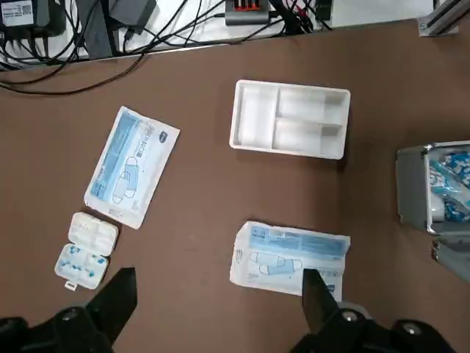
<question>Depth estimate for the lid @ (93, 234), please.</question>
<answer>64.8 cm</answer>
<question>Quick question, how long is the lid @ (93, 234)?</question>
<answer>11.2 cm</answer>
